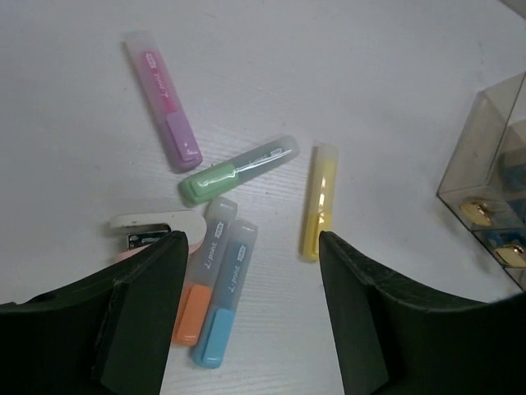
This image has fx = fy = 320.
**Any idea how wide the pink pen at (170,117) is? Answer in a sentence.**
My estimate is 0.022 m.

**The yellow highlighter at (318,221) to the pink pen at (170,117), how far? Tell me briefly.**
Estimated: 0.161 m.

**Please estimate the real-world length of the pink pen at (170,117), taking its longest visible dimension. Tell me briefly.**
close to 0.126 m

